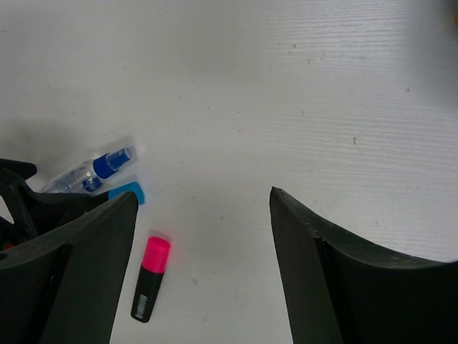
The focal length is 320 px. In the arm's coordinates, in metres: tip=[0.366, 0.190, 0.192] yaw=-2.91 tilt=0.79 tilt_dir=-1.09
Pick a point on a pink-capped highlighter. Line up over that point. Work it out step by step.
Pink-capped highlighter: pixel (154, 262)
Where the gripper would land: (251, 155)
Gap right in the picture: about -0.102 m
Gap up in the picture: about -0.115 m
Picture right, in the arm's axes = (cos(yaw), sin(yaw)) = (cos(-2.91), sin(-2.91)) = (-0.973, -0.230)
Picture up, in the arm's axes = (-sin(yaw), cos(yaw)) = (0.230, -0.973)
Move = gap right * picture right + gap up * picture up = -0.102 * (-0.973, -0.230) + (-0.115) * (0.230, -0.973) = (0.073, 0.135) m
New position = tip + move = (0.366, 0.190) + (0.073, 0.135) = (0.439, 0.325) m
Length of the move = sqrt(0.073^2 + 0.135^2) = 0.153 m
Lined up to begin with (within 0.02 m)? 0.153 >= 0.02, so no
